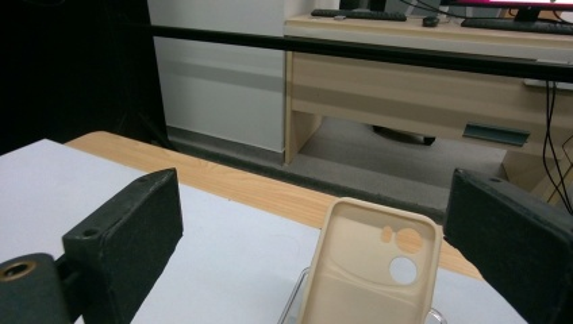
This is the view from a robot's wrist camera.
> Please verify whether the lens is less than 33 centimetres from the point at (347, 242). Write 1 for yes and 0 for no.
1
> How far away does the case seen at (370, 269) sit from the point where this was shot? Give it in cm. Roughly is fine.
About 21 centimetres.
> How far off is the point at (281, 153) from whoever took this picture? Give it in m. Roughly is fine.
The camera is 1.61 metres from the point at (281, 153).
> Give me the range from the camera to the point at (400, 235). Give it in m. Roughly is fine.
Around 0.21 metres.
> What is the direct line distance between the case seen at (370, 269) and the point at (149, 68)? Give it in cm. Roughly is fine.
About 145 centimetres.
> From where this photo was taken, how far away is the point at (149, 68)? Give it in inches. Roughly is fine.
Depth: 54 inches.
